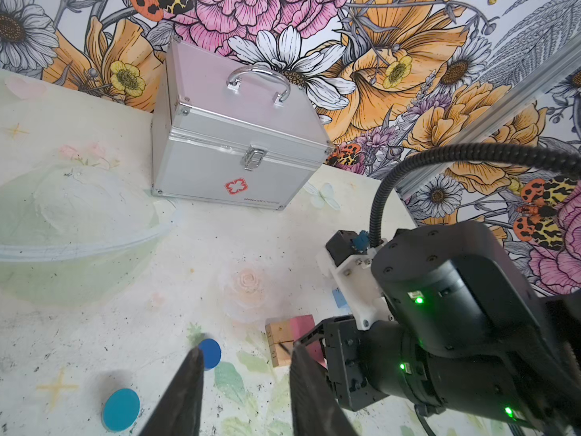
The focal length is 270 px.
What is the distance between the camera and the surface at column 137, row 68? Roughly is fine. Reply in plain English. The surface at column 137, row 68 appears at a camera distance of 429 millimeters.
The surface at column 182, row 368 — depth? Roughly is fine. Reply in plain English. The z-distance from the camera to the surface at column 182, row 368 is 78 millimeters.
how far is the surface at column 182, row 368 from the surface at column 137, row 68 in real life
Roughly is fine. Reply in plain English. The distance separating the surface at column 137, row 68 and the surface at column 182, row 368 is roughly 513 millimeters.
